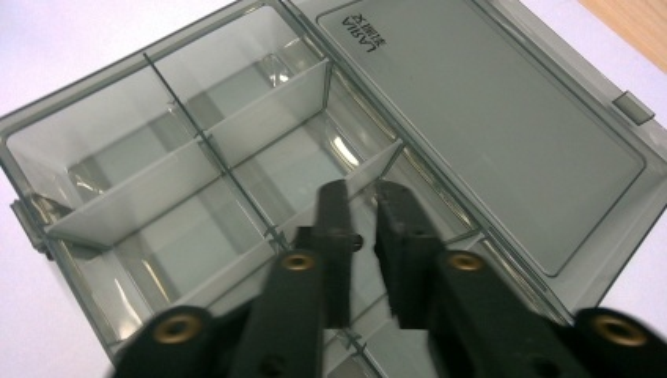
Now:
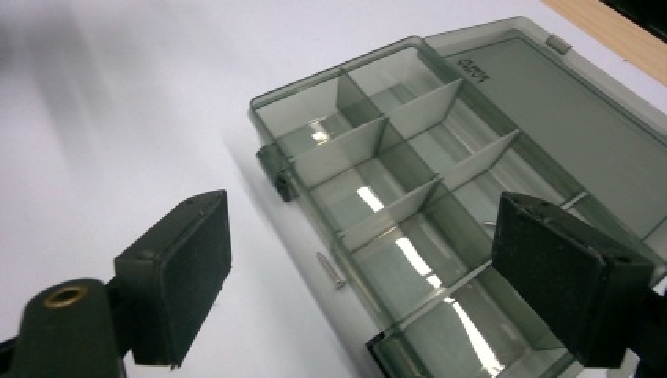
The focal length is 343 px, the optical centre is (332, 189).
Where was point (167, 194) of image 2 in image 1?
out of view
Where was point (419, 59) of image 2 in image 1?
[283, 20]
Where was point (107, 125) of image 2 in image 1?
out of view
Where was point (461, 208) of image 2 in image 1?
hidden
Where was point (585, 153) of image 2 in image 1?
[509, 141]
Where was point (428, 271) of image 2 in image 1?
hidden
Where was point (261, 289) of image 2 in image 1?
out of view
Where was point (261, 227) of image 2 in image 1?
[62, 298]
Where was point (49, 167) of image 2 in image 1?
out of view
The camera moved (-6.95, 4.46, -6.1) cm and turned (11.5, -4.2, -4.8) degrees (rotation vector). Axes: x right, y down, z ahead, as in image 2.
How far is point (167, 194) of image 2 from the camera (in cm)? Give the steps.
In image 1: out of view, so can't triangulate
Estimated depth: about 21.3 cm
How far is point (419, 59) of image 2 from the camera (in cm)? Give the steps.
In image 1: (283, 20)
Lens distortion: small
Corrected for the turn = (283, 20) rotated by (-11.5, 4.2, 4.8) degrees = (322, 97)
Parallax in x = 322 - 419 = -97 px
Pixels from centre = 322 - 332 = -10 px
Depth = (focal length * move right - pixels from centre * move ahead) / parallax = (343 * (-6.95) - (-10) * (-6.1)) / (-97) = (-2383.85 - 61) / (-97) = -2444.85 / (-97) = 25.2 cm
